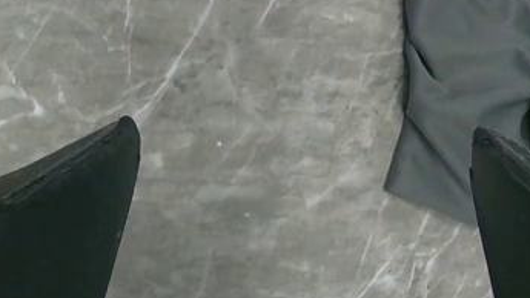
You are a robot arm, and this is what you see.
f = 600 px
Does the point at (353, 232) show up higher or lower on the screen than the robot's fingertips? lower
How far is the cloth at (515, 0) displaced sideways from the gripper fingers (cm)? right: 12.5
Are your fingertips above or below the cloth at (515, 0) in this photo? below
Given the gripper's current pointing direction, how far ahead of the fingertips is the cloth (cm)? 19.9
